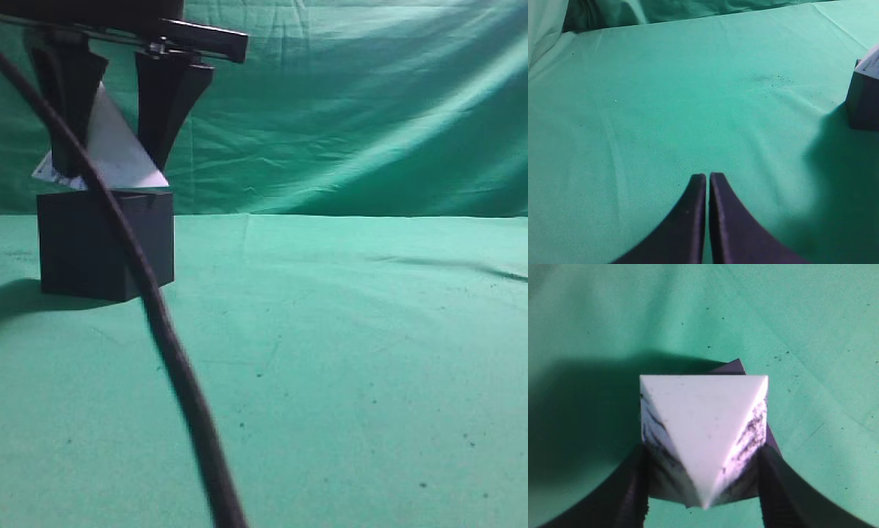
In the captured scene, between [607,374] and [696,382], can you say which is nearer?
[696,382]

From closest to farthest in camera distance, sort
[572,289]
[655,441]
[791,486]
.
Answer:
[791,486] < [655,441] < [572,289]

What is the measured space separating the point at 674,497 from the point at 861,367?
0.178m

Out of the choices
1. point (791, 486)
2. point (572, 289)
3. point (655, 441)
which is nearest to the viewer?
point (791, 486)

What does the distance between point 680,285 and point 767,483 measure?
6.13 inches

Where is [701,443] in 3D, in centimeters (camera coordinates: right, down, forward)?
(-0.1, 2.1, 9.9)

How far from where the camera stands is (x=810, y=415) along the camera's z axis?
206mm

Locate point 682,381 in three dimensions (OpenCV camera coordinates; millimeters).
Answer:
(-9, -2, 112)

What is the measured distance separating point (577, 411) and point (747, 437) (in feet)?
0.461

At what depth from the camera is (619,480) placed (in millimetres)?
86

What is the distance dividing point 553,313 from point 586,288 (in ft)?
0.097

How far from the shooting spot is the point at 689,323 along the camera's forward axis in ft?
0.651

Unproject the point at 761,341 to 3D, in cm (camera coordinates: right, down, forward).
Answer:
(4.3, -3.4, 20.4)

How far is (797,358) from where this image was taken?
0.205 m

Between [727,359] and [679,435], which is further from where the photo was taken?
[727,359]

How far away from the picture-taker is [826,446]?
8.21 inches

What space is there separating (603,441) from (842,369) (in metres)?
0.186

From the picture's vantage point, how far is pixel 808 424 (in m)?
0.206

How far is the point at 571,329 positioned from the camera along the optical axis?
19.4cm

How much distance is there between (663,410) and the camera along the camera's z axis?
105 mm

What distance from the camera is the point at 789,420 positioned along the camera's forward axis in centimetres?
20.5

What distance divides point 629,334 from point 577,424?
0.075 metres

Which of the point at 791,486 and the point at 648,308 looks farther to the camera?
the point at 648,308
